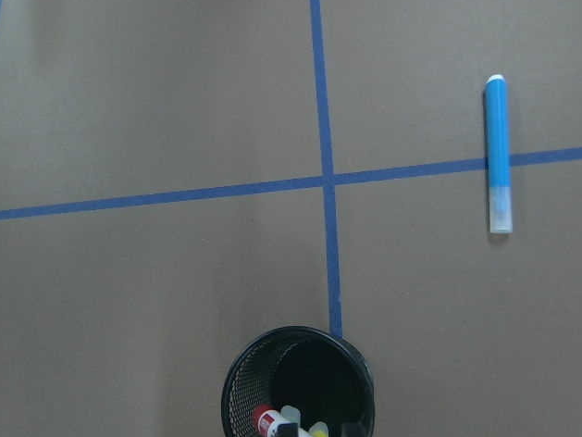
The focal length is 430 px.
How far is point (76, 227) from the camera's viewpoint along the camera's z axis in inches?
16.78

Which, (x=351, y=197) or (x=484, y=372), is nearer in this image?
(x=484, y=372)

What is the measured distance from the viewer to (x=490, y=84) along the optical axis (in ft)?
1.175

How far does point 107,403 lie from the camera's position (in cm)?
37.4

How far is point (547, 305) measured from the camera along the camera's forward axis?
31.9cm

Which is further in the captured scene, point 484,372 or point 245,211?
point 245,211

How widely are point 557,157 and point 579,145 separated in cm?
2.0

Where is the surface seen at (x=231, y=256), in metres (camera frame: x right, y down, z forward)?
(-0.053, 0.034, 0.383)

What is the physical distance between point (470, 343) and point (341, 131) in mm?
206

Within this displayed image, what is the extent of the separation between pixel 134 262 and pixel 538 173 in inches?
14.12

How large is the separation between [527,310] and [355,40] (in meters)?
0.280

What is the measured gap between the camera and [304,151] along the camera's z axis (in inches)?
15.45

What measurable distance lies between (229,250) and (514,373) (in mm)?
245

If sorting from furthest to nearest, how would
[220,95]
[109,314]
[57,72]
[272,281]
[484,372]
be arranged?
[57,72] > [220,95] > [109,314] > [272,281] > [484,372]

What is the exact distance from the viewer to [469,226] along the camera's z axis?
0.346 m

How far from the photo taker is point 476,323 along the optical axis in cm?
32.7

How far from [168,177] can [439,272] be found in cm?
26.1

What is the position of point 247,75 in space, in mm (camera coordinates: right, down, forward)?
(-43, -142, 426)

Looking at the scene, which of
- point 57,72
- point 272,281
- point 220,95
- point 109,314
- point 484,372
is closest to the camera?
point 484,372

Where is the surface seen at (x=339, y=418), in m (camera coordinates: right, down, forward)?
(0.037, 0.154, 0.330)

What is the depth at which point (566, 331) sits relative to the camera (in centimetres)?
31.2

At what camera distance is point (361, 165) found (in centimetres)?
37.8
